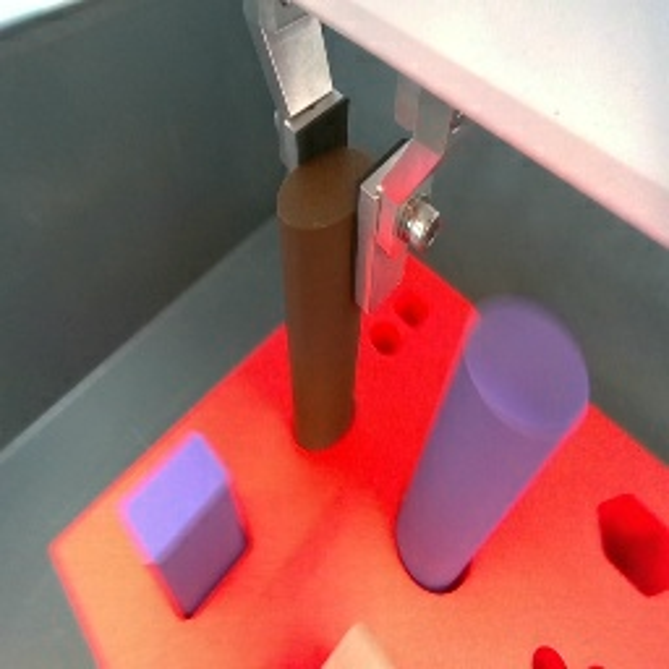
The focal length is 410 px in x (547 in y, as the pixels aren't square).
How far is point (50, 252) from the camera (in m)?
0.237
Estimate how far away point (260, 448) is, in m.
0.201
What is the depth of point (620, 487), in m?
0.199
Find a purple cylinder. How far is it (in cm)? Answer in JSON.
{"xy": [518, 388], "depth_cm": 10.3}
